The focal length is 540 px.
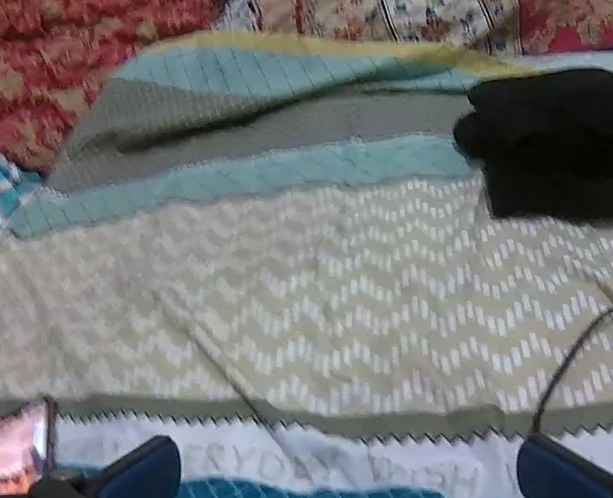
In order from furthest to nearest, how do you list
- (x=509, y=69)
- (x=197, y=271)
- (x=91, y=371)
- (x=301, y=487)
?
(x=509, y=69)
(x=197, y=271)
(x=91, y=371)
(x=301, y=487)

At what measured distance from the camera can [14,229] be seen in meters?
0.655

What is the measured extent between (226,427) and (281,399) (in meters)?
0.038

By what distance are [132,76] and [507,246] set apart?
63.4 cm

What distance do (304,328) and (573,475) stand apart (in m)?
0.275

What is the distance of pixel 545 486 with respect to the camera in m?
0.107

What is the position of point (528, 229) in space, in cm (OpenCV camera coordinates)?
(17.5, -1.8, 40.1)

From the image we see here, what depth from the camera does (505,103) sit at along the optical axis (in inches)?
17.66

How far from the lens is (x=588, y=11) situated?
616mm

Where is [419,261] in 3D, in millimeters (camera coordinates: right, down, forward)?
(84, 9, 395)

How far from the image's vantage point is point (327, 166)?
1.819 ft

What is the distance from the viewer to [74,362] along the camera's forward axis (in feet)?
1.297

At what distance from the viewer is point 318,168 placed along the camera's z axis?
55.4cm

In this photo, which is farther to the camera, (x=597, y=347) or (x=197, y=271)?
(x=197, y=271)

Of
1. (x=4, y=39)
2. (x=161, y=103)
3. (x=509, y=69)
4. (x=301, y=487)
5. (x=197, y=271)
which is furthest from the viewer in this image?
(x=4, y=39)

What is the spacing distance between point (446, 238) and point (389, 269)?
0.056 metres

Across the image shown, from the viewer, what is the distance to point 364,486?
0.259 m

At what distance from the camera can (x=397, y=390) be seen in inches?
12.09

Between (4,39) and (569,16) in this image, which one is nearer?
(569,16)

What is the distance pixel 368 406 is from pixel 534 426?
9.7cm

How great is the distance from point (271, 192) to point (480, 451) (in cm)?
34.5

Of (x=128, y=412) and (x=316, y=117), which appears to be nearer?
(x=128, y=412)

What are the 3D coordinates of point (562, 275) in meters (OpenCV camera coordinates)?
(0.182, 0.016, 0.354)
